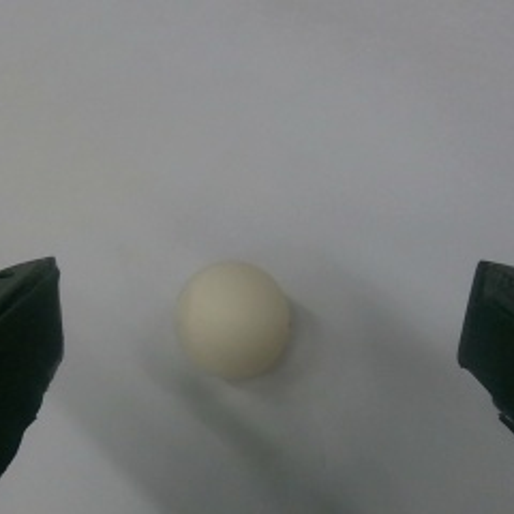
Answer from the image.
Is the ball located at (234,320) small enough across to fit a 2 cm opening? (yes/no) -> No.
